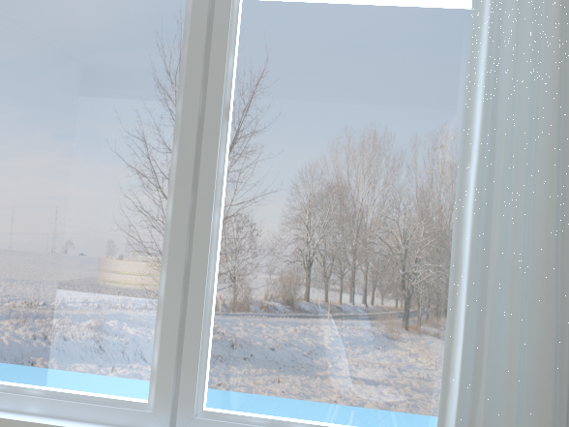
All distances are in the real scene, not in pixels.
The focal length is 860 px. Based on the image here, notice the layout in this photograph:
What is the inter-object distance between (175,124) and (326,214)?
2.18 feet

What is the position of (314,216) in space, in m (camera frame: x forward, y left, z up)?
(3.18, -0.11, -0.01)

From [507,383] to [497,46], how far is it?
1141 mm

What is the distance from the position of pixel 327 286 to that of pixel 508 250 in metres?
0.65

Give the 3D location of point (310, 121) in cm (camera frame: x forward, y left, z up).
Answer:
(319, -10, 34)

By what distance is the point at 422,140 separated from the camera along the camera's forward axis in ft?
10.3

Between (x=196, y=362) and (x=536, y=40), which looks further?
(x=196, y=362)

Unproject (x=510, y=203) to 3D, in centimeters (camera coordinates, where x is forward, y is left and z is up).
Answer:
(293, -75, 4)

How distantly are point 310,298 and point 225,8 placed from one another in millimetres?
1133

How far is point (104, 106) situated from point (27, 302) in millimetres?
814

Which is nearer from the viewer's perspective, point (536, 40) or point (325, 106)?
point (536, 40)

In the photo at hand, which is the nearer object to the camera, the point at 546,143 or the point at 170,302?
the point at 546,143

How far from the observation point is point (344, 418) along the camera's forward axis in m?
3.15

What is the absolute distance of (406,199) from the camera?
3.15 m

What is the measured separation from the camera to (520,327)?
2.90 metres

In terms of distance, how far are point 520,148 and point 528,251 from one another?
34 cm

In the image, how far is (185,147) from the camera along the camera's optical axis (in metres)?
3.20

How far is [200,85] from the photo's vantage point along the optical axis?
3.20 metres

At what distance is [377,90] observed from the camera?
3.17 metres

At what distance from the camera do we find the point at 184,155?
3.20 m

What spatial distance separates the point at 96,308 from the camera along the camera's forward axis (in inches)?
128
